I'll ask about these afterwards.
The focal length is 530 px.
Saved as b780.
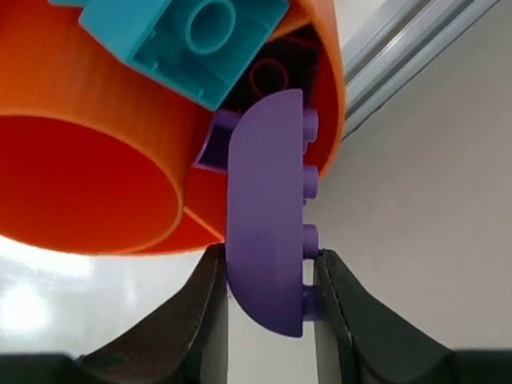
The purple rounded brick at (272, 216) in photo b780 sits 0.131 m from the camera.
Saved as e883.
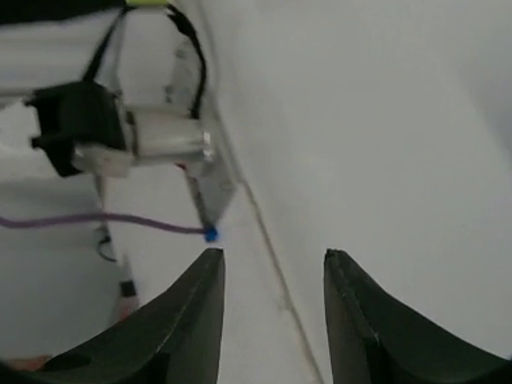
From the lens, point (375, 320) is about 0.092 m away.
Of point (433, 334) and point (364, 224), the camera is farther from point (364, 224).
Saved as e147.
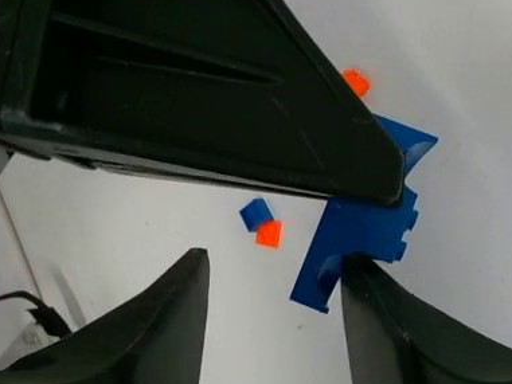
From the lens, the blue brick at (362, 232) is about 0.130 m away.
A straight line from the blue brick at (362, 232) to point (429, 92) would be 0.175 m long.
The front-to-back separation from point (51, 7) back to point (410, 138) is 0.028 m.
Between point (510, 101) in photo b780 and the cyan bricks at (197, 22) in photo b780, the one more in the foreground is the cyan bricks at (197, 22) in photo b780.
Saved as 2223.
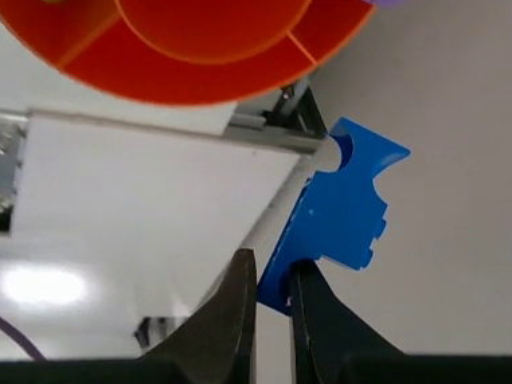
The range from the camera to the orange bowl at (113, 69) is 0.215 m.
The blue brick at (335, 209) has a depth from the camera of 0.129 m.
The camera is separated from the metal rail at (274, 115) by 0.405 m.
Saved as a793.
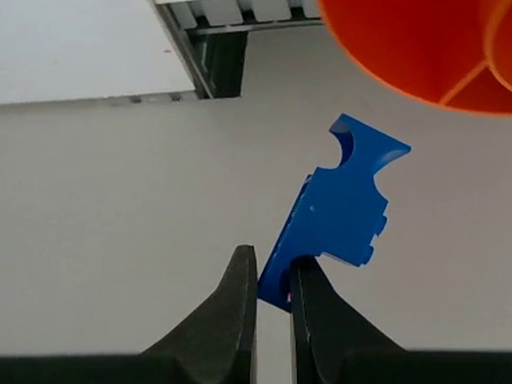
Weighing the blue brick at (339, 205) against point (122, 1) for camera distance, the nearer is the blue brick at (339, 205).
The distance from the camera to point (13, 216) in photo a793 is 0.346 m.
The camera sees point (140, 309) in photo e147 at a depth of 0.100 m.
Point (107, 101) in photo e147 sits 0.115 m from the camera.
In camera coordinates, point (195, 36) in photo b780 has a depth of 0.112 m.
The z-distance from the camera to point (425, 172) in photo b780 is 0.270 m.
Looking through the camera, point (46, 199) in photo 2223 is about 0.389 m away.
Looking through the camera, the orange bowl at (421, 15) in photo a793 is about 0.193 m away.
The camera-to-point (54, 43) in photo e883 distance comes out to 0.868 m.
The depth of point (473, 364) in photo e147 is 0.068 m.
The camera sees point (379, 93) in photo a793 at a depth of 0.317 m.
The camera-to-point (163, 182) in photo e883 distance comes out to 0.721 m.
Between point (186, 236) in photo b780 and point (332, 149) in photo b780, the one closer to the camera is point (332, 149) in photo b780.
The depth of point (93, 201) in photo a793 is 0.335 m.
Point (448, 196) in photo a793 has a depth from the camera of 0.280 m.
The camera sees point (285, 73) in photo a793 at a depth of 0.339 m.
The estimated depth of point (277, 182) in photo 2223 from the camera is 0.431 m.
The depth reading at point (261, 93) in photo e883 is 0.462 m.
